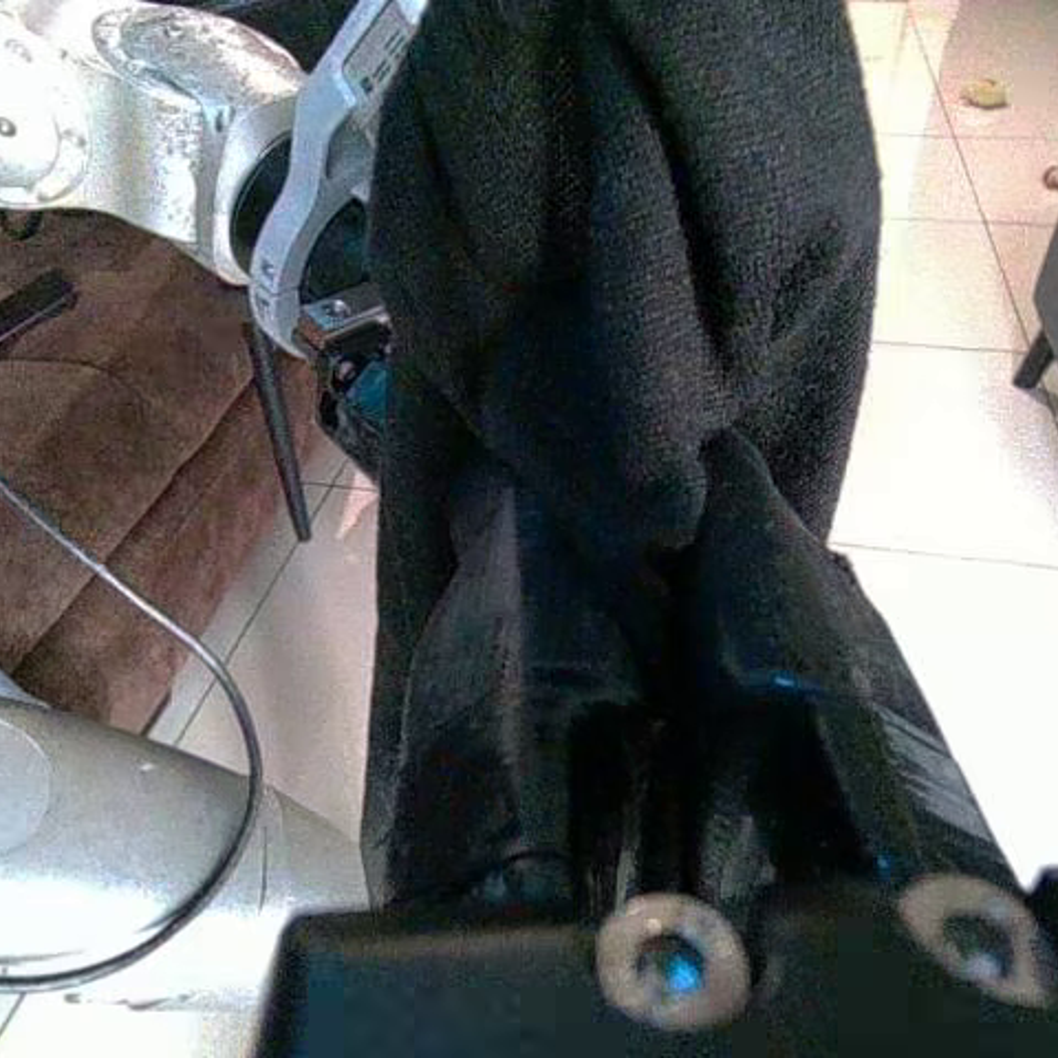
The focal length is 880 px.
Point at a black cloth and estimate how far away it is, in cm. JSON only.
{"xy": [627, 219], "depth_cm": 6.3}
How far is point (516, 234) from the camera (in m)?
0.07
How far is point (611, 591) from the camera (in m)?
0.07
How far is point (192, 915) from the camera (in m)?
0.29
